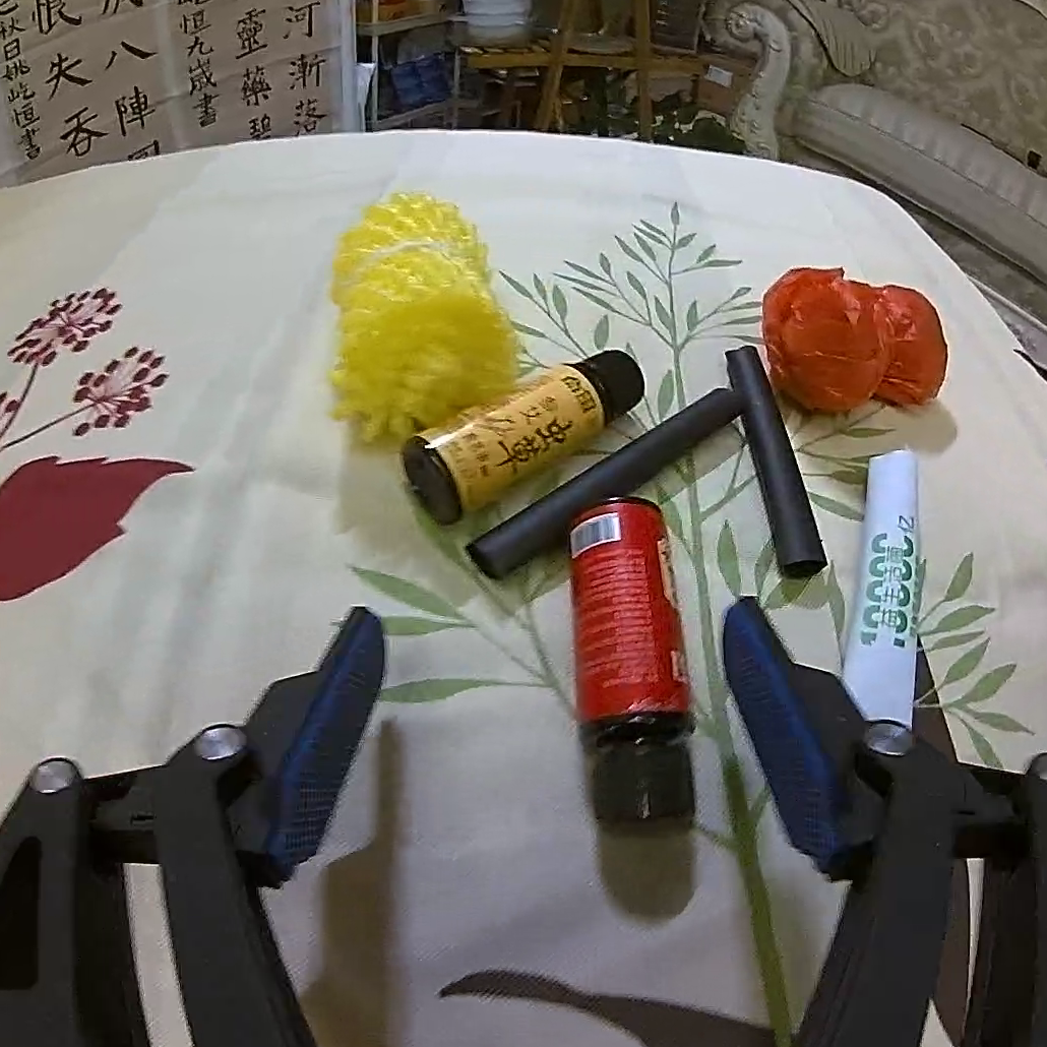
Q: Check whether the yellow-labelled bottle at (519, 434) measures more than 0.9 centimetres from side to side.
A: Yes.
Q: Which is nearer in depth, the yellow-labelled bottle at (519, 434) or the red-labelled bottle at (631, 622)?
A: The red-labelled bottle.
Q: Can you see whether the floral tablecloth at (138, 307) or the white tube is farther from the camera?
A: The floral tablecloth.
